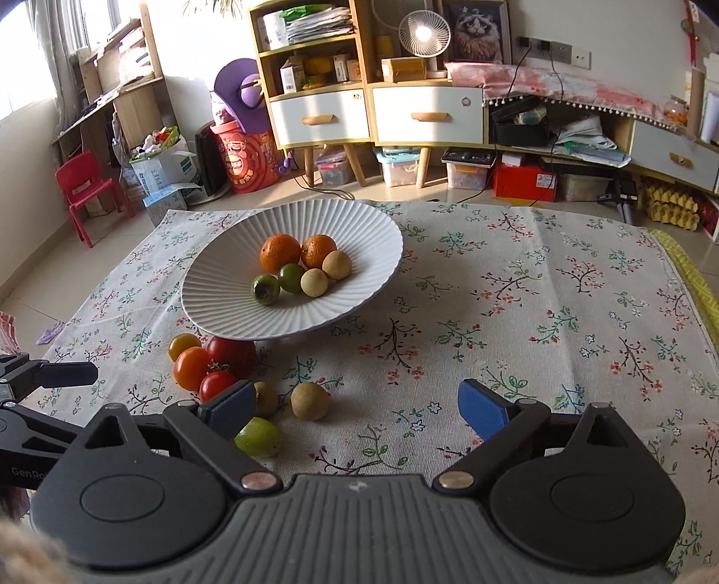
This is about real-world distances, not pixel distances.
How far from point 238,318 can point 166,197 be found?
1.387m

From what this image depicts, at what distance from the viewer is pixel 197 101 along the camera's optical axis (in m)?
1.360

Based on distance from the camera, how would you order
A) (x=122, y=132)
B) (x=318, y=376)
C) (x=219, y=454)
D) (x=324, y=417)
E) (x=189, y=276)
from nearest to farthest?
1. (x=219, y=454)
2. (x=324, y=417)
3. (x=318, y=376)
4. (x=189, y=276)
5. (x=122, y=132)

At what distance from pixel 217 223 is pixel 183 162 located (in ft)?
4.210

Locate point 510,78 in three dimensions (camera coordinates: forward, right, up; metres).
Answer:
(0.792, 0.484, 0.716)

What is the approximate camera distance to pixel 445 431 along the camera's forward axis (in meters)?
0.198

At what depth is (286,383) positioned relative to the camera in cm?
24.6

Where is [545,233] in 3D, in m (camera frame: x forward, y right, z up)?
(0.326, 0.212, 0.081)

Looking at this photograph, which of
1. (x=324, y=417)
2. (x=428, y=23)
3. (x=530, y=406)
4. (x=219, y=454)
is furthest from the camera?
(x=428, y=23)

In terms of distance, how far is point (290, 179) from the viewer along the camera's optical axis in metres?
1.397

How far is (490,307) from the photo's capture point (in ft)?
0.879

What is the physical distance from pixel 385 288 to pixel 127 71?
7.147 feet

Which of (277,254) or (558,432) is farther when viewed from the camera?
(277,254)

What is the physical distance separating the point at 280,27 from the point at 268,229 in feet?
3.321

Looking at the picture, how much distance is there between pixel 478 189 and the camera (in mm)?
1116

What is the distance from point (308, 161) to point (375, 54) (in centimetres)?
50.0

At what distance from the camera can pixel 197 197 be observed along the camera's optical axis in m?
1.406

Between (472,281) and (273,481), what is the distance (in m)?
0.274

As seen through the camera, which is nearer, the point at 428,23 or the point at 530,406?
the point at 530,406

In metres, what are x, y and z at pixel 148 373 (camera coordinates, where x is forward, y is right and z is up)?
(0.270, -0.198, -0.065)

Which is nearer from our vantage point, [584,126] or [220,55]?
[584,126]

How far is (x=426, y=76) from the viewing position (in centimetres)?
91.3

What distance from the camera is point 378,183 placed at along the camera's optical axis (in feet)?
4.103
